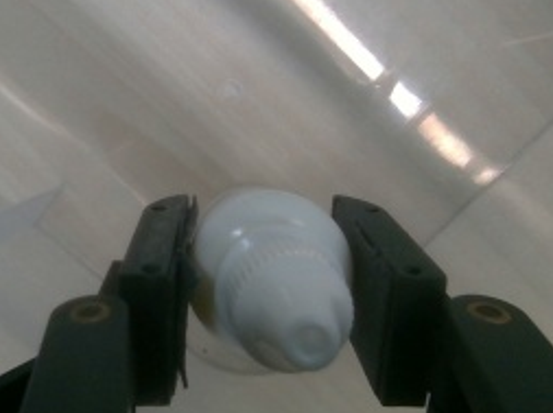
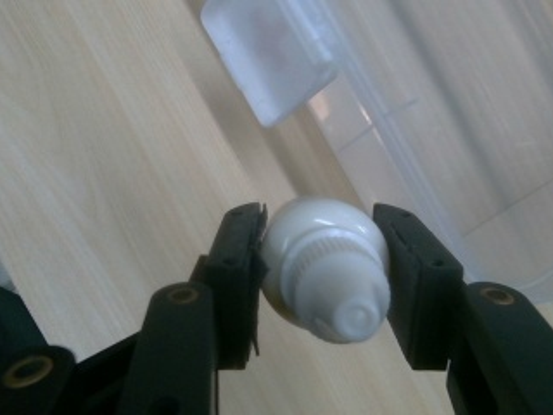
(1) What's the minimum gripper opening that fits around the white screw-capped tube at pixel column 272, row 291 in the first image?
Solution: 2.6 cm
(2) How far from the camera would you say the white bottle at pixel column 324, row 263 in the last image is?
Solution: 7.4 cm
